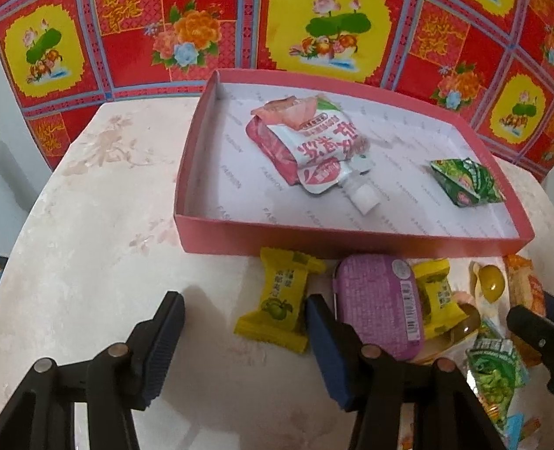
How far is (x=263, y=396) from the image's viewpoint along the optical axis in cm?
10.1

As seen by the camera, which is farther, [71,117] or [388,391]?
[71,117]

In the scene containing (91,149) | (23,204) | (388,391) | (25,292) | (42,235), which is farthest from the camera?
(23,204)

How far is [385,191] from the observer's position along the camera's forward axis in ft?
0.61

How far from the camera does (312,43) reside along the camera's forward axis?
0.666 feet

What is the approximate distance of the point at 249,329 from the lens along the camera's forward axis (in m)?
0.11

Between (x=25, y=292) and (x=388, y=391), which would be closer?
(x=388, y=391)

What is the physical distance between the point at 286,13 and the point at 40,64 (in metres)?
0.26

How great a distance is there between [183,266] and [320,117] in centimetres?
13.3

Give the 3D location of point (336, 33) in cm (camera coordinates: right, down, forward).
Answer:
(6.0, -17.3, 19.3)

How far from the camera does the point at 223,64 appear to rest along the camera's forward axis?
0.22 metres

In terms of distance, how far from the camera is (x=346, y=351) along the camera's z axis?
0.256 feet

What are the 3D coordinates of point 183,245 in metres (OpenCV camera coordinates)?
(-0.048, 0.010, 0.131)

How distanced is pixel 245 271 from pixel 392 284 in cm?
7.7

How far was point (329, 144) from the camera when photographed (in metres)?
0.16

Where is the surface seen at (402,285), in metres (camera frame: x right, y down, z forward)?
(0.065, 0.031, 0.125)

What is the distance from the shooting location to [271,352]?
113 millimetres

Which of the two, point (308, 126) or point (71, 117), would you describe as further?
point (71, 117)

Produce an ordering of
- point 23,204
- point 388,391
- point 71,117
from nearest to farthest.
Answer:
point 388,391 → point 71,117 → point 23,204

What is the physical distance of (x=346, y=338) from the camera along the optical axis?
8.5 cm

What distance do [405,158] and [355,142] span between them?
0.08 metres

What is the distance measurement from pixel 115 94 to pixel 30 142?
176 millimetres

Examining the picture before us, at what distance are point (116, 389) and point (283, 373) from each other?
0.248ft
